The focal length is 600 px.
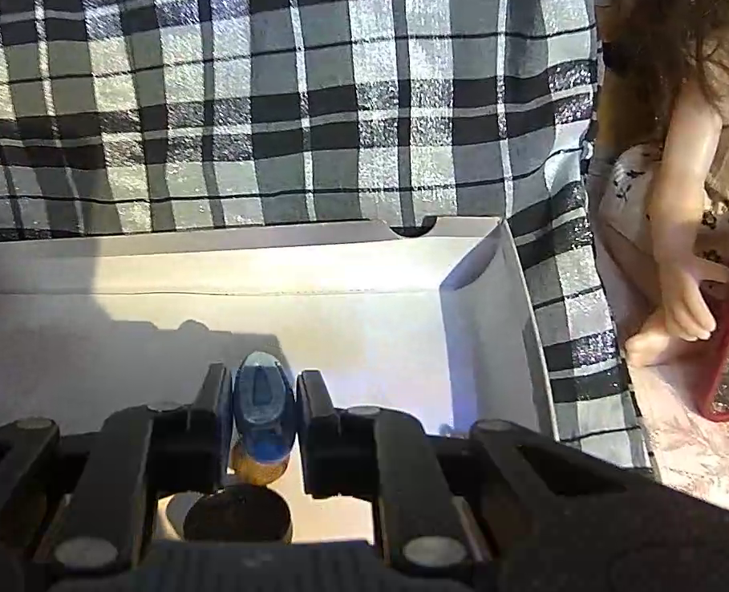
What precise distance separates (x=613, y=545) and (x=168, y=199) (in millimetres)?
244

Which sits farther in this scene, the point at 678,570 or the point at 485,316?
the point at 485,316

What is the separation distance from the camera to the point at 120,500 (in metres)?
0.065

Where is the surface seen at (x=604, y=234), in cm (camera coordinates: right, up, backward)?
(11.2, 2.6, -26.2)

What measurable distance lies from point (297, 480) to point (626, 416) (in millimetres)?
121

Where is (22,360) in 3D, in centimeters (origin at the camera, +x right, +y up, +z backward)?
(-15.4, -3.3, -24.0)

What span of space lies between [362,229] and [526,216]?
69 millimetres

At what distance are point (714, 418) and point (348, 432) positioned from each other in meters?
0.181

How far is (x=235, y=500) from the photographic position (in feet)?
0.605

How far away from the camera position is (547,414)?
0.559ft

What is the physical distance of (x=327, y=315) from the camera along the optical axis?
9.70 inches

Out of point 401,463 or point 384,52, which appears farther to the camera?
point 384,52

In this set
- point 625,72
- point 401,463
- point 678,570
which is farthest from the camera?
point 625,72

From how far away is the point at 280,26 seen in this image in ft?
0.741

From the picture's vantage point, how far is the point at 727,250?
200 mm

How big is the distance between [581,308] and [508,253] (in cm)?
4.0

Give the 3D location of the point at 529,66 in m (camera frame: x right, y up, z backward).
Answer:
(0.069, 0.090, -0.223)

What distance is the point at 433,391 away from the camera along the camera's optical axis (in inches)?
8.61

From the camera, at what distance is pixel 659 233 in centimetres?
22.1

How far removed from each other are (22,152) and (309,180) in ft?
0.474

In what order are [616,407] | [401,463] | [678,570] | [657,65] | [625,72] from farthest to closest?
[625,72]
[657,65]
[616,407]
[401,463]
[678,570]

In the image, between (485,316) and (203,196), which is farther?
(203,196)

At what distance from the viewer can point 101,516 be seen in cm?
6.1
